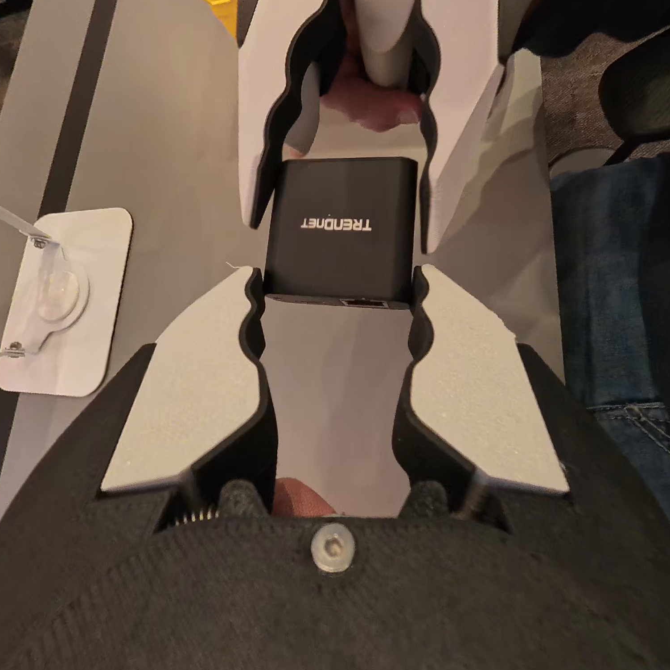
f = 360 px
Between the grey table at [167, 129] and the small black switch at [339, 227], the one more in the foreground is the small black switch.
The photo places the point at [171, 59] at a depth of 448 mm.
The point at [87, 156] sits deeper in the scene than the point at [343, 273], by 347 mm.
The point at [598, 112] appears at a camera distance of 943 mm.
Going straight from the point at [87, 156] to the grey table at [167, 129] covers 128 mm.
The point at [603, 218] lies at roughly 305 mm from the camera.
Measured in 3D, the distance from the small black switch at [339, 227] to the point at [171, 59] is 521 mm.
